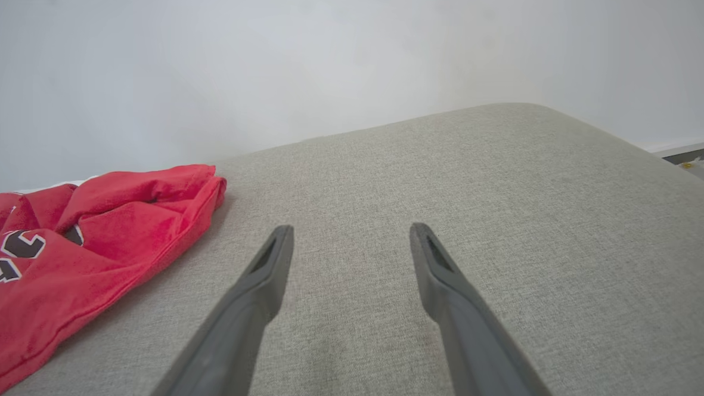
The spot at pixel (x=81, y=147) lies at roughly 558 mm from the camera.
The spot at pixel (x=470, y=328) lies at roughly 69 mm from the camera.
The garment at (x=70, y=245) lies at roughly 221 mm from the camera.
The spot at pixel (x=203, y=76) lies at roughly 521 mm from the camera.
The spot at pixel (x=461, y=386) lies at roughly 64 mm from the camera.
